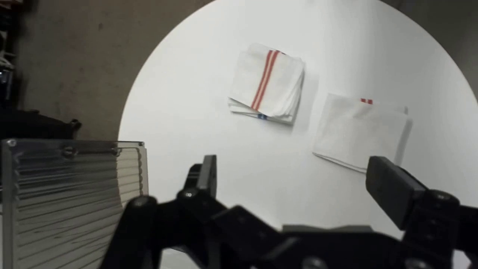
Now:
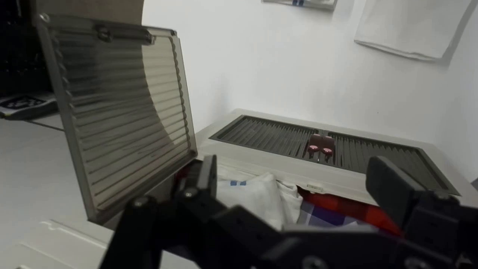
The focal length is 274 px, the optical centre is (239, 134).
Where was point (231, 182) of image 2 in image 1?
out of view
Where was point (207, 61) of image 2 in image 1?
[179, 161]
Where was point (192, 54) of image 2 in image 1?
[165, 153]
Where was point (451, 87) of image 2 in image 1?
hidden
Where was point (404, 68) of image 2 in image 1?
[358, 180]
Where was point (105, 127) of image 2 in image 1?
[47, 244]
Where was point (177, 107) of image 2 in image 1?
hidden
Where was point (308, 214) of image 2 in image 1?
out of view
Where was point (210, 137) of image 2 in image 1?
hidden
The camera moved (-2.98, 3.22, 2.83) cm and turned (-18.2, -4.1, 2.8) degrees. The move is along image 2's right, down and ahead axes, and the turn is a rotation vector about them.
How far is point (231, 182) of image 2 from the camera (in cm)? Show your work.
In image 1: out of view, so can't triangulate
Depth ≈ 40.5 cm
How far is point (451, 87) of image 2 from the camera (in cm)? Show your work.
In image 1: hidden, so can't triangulate
Depth ≈ 55.8 cm
